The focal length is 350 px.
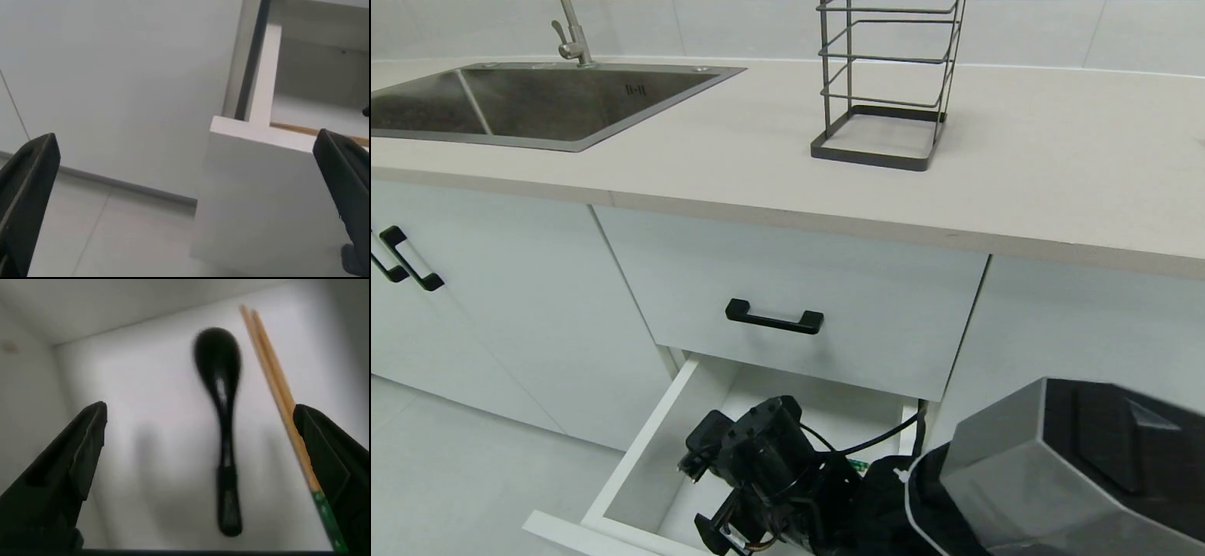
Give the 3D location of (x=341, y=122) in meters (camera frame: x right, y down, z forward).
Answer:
(0.222, -0.022, 0.507)

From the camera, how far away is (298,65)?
1.908 ft

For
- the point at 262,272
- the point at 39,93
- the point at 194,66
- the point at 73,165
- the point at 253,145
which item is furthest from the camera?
the point at 73,165

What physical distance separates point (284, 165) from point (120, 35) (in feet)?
0.940

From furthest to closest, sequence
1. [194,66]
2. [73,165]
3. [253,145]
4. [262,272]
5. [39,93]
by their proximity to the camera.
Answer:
1. [73,165]
2. [39,93]
3. [194,66]
4. [262,272]
5. [253,145]

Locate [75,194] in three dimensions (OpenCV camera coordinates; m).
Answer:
(-0.243, 0.123, 0.753)

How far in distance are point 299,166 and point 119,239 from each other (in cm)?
52.8

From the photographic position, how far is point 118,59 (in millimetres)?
468

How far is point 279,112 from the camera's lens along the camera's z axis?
512 millimetres

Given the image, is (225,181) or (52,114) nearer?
(225,181)

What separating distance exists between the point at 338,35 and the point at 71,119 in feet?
1.530

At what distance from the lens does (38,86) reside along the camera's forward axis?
54.3cm

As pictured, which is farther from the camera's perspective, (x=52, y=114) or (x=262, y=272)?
(x=52, y=114)

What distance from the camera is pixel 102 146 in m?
0.617

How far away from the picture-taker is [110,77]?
49.4 centimetres

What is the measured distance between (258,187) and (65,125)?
42.9cm

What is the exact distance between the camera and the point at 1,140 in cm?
69.0

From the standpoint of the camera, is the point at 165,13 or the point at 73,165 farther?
the point at 73,165

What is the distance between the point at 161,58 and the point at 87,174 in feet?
1.374

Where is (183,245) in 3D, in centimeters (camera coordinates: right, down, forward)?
(-0.3, 21.8, 69.5)

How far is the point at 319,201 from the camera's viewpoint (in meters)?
0.268

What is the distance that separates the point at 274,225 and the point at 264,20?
0.888 feet

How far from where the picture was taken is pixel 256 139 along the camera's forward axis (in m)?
0.244
